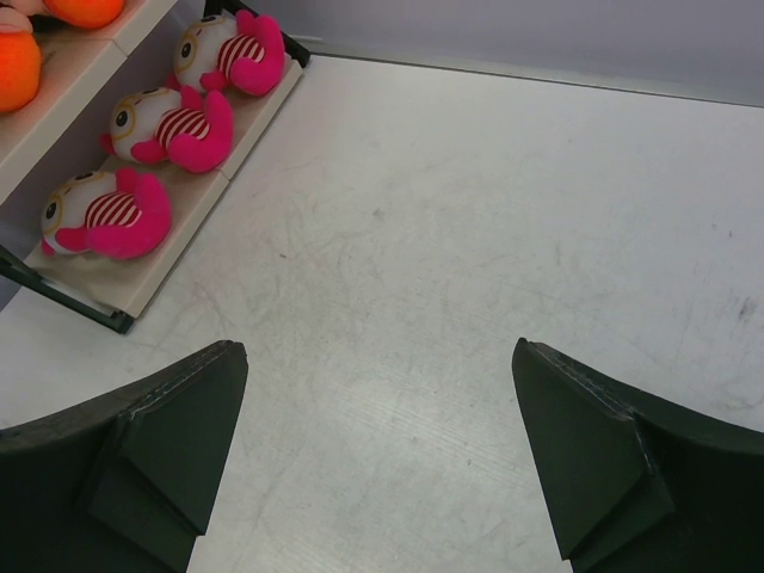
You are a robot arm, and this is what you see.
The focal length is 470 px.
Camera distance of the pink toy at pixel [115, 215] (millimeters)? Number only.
572

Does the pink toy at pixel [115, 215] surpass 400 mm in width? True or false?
false

